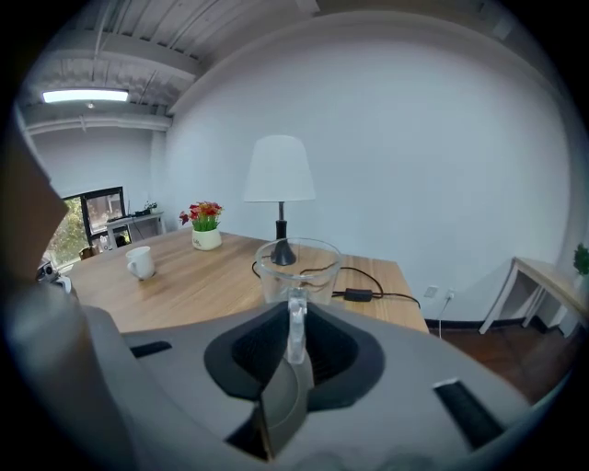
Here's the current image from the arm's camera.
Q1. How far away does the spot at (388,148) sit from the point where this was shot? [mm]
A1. around 496mm

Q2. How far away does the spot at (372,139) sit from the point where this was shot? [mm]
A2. around 518mm

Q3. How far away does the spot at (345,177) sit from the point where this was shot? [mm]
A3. around 606mm

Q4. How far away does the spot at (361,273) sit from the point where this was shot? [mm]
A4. around 376mm

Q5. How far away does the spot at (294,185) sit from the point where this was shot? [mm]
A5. around 311mm

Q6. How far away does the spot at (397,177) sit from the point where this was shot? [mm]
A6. around 509mm

